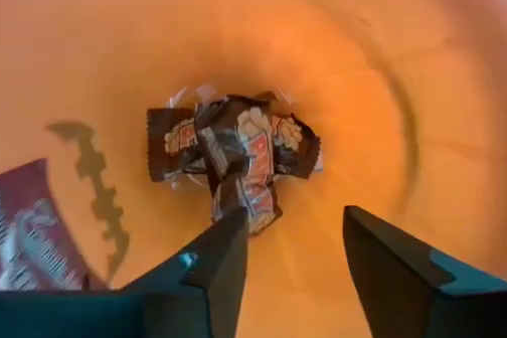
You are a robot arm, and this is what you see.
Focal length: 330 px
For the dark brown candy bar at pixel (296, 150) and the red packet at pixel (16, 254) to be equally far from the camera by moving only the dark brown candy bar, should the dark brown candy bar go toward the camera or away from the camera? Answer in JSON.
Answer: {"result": "toward the camera"}
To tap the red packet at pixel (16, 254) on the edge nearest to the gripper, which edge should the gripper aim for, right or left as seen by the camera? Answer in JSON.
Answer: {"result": "right"}
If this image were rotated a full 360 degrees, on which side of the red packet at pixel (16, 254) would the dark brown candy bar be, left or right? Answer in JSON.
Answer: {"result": "right"}
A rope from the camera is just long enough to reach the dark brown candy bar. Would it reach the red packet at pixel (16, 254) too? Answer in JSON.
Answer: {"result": "yes"}
